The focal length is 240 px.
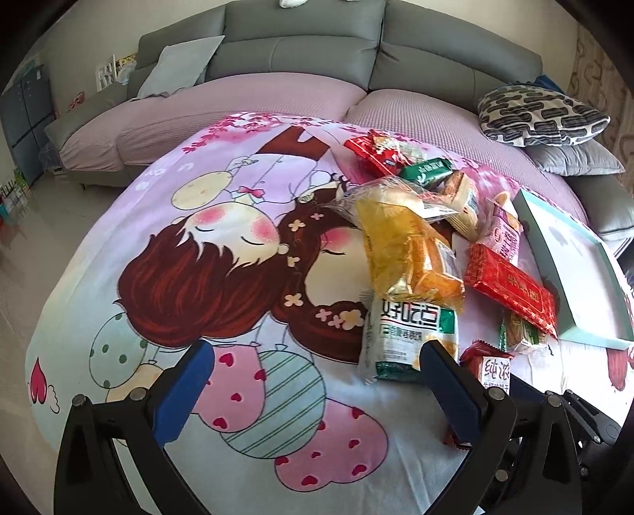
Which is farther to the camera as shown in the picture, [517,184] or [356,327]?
[517,184]

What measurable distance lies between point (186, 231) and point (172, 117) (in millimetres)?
575

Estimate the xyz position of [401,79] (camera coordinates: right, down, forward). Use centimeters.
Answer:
(33.0, -74.8, 67.4)

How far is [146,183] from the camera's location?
237 millimetres

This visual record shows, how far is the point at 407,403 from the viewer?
0.13 meters

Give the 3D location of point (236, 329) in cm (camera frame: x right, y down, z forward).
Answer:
(-5.4, 3.8, 15.8)

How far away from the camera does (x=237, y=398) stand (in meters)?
0.13

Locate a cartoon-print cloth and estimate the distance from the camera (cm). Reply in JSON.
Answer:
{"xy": [222, 277], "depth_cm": 17.8}

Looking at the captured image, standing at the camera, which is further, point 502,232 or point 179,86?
point 179,86

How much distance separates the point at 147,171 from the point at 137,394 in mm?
308

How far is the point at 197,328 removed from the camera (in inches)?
5.99

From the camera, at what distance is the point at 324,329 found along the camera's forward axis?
0.16 meters

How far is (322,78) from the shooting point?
690 millimetres

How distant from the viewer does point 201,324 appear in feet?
0.51

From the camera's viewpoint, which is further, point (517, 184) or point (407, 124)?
point (407, 124)

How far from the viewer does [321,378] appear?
14.4cm

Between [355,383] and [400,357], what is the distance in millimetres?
35

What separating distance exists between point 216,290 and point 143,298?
65mm
